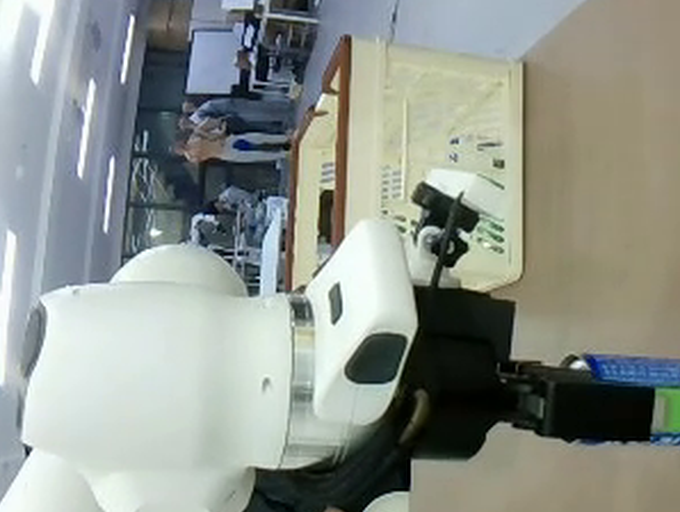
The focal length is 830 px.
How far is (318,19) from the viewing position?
18.270 ft

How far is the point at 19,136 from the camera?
4237mm

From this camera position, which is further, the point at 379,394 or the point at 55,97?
the point at 55,97

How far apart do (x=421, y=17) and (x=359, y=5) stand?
3.153 ft

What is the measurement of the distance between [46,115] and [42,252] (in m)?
0.800

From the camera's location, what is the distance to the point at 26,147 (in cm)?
434.1

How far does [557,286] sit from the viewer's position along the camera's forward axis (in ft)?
2.542

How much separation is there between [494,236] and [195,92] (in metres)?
4.625

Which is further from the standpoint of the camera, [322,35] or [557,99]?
[322,35]

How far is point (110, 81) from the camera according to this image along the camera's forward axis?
5137 mm

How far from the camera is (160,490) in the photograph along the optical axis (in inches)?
14.91

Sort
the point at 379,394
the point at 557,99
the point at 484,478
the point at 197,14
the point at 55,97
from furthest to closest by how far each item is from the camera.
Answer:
1. the point at 197,14
2. the point at 55,97
3. the point at 484,478
4. the point at 557,99
5. the point at 379,394

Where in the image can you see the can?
[669, 401]

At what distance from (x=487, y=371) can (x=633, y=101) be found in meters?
0.367

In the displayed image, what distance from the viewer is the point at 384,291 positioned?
0.352m

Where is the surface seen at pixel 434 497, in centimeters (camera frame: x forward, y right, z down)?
(106.1, 12.5, 31.9)

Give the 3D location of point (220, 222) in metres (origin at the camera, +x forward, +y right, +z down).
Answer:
(5.143, -0.749, -0.216)

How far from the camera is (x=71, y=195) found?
190.55 inches
